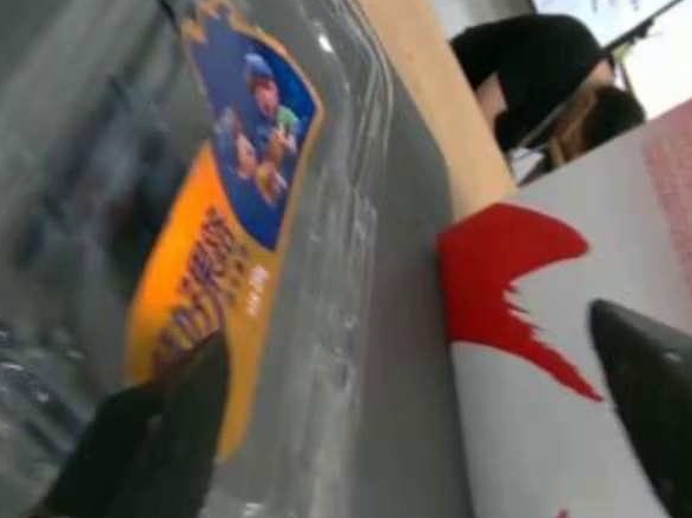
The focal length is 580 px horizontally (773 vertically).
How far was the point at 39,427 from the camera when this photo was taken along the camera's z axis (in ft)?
0.411

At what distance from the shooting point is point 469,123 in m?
0.659

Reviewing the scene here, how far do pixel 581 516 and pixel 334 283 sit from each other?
151mm

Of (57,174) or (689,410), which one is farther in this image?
(57,174)

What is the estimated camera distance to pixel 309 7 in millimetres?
340

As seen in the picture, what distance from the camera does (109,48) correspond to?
0.597 ft

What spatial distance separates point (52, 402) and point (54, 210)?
38 mm

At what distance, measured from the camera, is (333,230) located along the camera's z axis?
279mm

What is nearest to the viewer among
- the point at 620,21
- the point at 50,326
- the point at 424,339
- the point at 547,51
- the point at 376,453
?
the point at 50,326

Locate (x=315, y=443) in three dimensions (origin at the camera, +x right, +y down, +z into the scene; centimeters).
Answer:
(-1.1, 5.2, 21.2)

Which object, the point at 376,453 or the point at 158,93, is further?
the point at 376,453

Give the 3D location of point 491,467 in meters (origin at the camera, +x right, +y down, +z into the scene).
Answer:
(0.083, 0.089, 0.320)

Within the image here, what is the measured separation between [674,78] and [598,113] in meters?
1.504

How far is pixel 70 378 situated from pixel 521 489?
242 millimetres

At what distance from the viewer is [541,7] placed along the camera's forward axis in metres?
2.811

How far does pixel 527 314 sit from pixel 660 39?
9.725 feet

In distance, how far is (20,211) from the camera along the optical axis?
13.8 centimetres

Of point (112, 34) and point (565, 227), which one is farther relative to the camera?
point (565, 227)

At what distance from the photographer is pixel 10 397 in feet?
0.401

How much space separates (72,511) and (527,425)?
0.273 meters

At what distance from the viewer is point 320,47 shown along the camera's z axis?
33.4cm

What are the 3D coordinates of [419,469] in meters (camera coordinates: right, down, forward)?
(0.037, 0.078, 0.280)

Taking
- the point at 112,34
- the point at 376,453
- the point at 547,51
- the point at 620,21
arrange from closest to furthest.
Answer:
the point at 112,34
the point at 376,453
the point at 547,51
the point at 620,21
